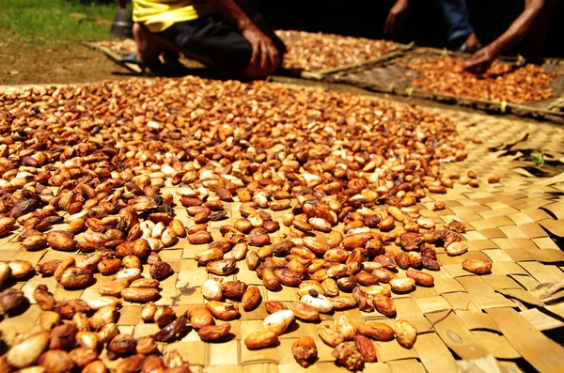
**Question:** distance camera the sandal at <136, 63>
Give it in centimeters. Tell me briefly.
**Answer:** Looks like 189 centimetres.

